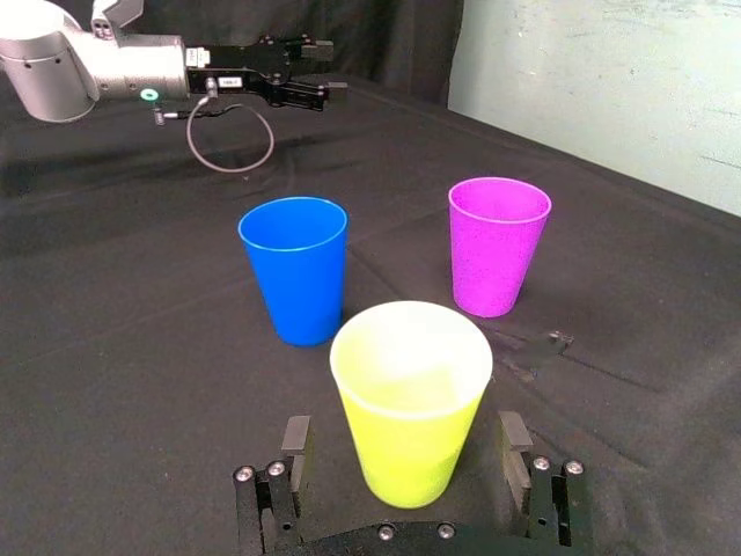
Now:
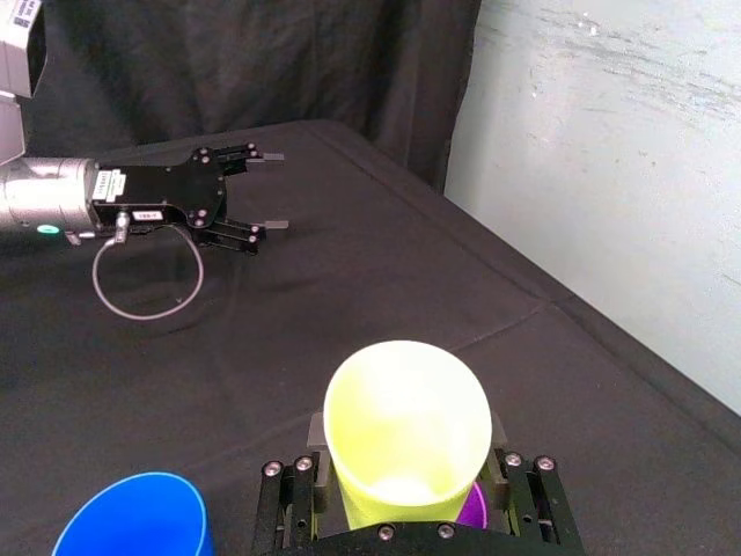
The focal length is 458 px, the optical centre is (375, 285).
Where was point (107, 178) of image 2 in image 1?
[194, 53]
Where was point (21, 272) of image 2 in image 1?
[99, 172]
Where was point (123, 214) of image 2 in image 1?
[211, 79]
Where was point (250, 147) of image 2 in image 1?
[304, 36]
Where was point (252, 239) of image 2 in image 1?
[320, 93]
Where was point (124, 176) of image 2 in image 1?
[208, 52]
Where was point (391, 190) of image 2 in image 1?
[407, 110]
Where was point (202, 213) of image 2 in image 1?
[277, 75]
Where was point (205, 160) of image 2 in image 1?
[270, 43]
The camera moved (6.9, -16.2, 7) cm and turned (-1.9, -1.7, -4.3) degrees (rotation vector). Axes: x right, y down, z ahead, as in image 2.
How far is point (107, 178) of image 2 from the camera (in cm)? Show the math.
In image 1: (194, 53)
Lens distortion: small
Corrected for the turn = (194, 53) rotated by (1.9, 1.7, 4.3) degrees = (225, 24)
Disparity in y = 24 − 178 = -154 px
Pixels from centre = 24 − 285 = -261 px
Depth = (focal length × move down − pixels from centre × move ahead) ÷ disparity = (458 × (-16.2) − (-261) × 7) ÷ (-154) = (-7419.6 − (-1827)) ÷ (-154) = -5592.6 ÷ (-154) = 36.3 cm
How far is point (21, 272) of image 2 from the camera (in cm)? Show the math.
In image 1: (99, 172)
Lens distortion: small
Corrected for the turn = (99, 172) rotated by (1.9, 1.7, 4.3) degrees = (124, 138)
Disparity in y = 138 − 272 = -134 px
Pixels from centre = 138 − 285 = -147 px
Depth = (focal length × move down − pixels from centre × move ahead) ÷ disparity = (458 × (-16.2) − (-147) × 7) ÷ (-134) = (-7419.6 − (-1029)) ÷ (-134) = -6390.6 ÷ (-134) = 47.7 cm
